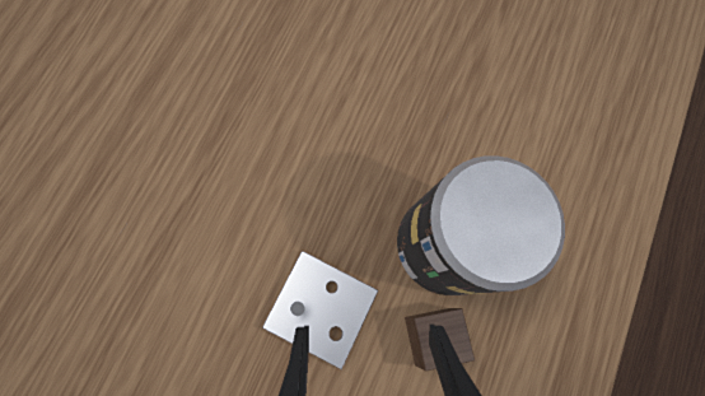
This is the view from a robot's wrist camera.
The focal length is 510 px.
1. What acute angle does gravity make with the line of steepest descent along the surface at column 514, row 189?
90 degrees
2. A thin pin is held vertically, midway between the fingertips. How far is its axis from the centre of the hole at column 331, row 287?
21 mm
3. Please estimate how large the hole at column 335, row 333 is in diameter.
10 mm
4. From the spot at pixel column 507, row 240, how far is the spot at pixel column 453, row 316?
87 mm
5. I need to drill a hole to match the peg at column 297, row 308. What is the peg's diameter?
10 mm
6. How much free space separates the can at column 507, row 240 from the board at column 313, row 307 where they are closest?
25 mm
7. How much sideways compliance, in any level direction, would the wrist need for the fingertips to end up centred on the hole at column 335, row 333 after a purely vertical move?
12 mm
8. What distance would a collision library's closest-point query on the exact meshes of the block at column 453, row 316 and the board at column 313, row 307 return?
25 mm
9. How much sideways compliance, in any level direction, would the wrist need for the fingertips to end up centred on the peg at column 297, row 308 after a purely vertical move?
22 mm
